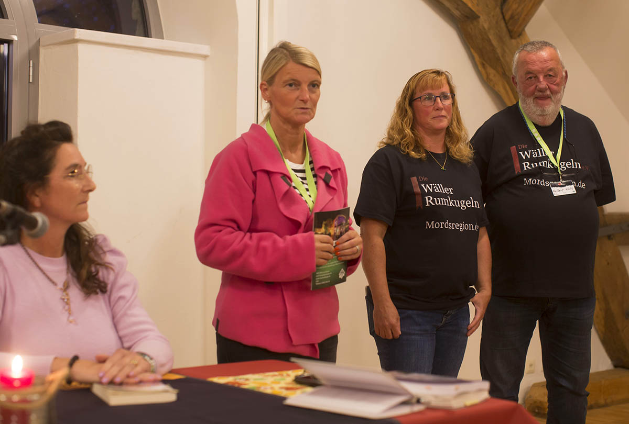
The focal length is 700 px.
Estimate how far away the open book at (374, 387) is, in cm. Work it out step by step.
Edge pixels: (291, 359), (489, 384)
Actual size ≈ 36.7 cm
Apparent size = √((489 - 291)² + (384 - 359)²) = 200 px
Distance = focal length · actual size / apparent size = 700 · 36.7 / 200 = 128.5 cm
